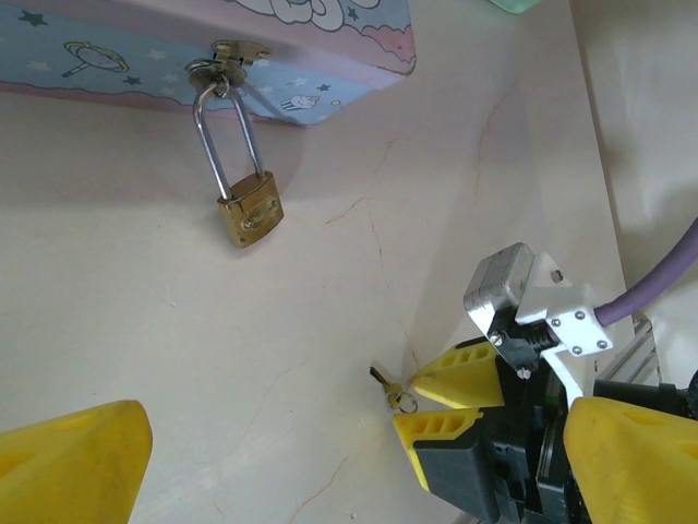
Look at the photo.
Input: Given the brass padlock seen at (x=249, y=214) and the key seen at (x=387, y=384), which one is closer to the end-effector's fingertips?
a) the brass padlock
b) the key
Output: a
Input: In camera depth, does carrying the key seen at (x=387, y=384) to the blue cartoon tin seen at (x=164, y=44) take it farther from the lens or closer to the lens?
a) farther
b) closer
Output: b
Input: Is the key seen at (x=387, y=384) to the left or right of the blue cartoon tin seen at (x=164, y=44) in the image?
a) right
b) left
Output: a
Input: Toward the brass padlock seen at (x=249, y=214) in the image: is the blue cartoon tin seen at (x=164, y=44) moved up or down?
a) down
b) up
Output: a
